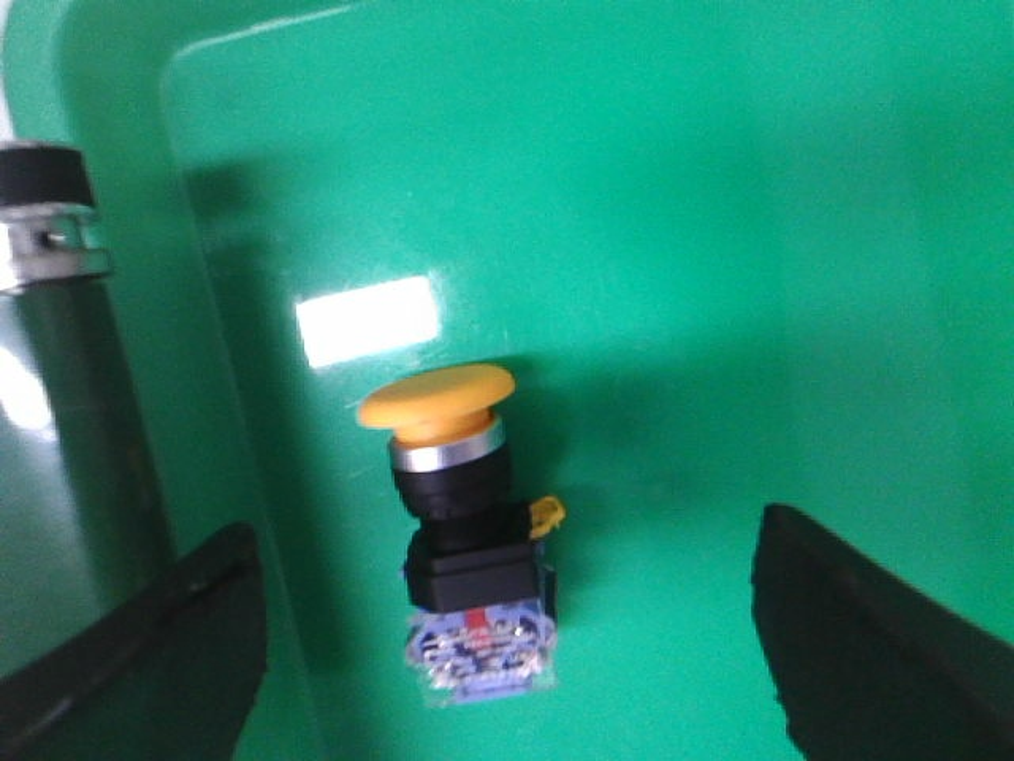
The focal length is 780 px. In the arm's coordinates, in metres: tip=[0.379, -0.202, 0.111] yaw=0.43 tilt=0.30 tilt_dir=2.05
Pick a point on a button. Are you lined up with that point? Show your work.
Button: pixel (457, 508)
Where the gripper would land: (523, 459)
Gap right in the image ~ -0.015 m
Gap up in the image ~ -0.005 m
Image right, in the arm's axes = (cos(yaw), sin(yaw)) = (cos(0.43), sin(0.43)) = (0.909, 0.417)
Image up, in the arm's axes = (-sin(yaw), cos(yaw)) = (-0.417, 0.909)
Move = gap right * image right + gap up * image up = -0.015 * (0.909, 0.417) + (-0.005) * (-0.417, 0.909) = (-0.012, -0.011) m
New position = tip + move = (0.379, -0.202) + (-0.012, -0.011) = (0.367, -0.213) m
Distance to move = sqrt((-0.012)**2 + (-0.011)**2) = 0.016 m
Lined up (within 0.02 m)? 0.016 < 0.02, so yes
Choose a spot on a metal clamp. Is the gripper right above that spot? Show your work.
Metal clamp: pixel (57, 251)
Where the gripper would land: (523, 459)
Gap right in the image ~ -0.085 m
Gap up in the image ~ 0.053 m
Image right, in the arm's axes = (cos(yaw), sin(yaw)) = (cos(0.43), sin(0.43)) = (0.909, 0.417)
Image up, in the arm's axes = (-sin(yaw), cos(yaw)) = (-0.417, 0.909)
Move = gap right * image right + gap up * image up = -0.085 * (0.909, 0.417) + 0.053 * (-0.417, 0.909) = (-0.099, 0.013) m
New position = tip + move = (0.379, -0.202) + (-0.099, 0.013) = (0.280, -0.189) m
Distance to move = sqrt((-0.099)**2 + 0.013**2) = 0.100 m
Lined up (within 0.02 m)? 0.100 >= 0.02, so no
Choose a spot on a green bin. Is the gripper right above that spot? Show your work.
Green bin: pixel (666, 238)
Where the gripper would land: (523, 459)
Gap right in the image ~ 0.039 m
Gap up in the image ~ 0.058 m
Image right, in the arm's axes = (cos(yaw), sin(yaw)) = (cos(0.43), sin(0.43)) = (0.909, 0.417)
Image up, in the arm's axes = (-sin(yaw), cos(yaw)) = (-0.417, 0.909)
Move = gap right * image right + gap up * image up = 0.039 * (0.909, 0.417) + 0.058 * (-0.417, 0.909) = (0.011, 0.069) m
New position = tip + move = (0.379, -0.202) + (0.011, 0.069) = (0.390, -0.133) m
Distance to move = sqrt(0.011**2 + 0.069**2) = 0.070 m
Lined up (within 0.02 m)? 0.070 >= 0.02, so no
